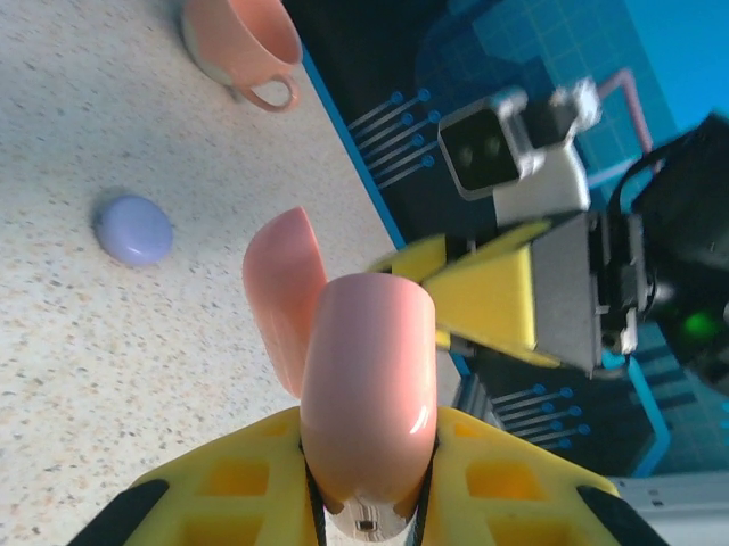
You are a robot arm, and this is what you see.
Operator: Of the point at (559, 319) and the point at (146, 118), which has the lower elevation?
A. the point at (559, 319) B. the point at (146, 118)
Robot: B.
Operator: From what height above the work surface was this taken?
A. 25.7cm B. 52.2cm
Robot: A.
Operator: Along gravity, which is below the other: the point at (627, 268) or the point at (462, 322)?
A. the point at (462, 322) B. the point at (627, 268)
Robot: A.
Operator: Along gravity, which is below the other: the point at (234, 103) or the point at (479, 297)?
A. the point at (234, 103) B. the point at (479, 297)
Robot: A.
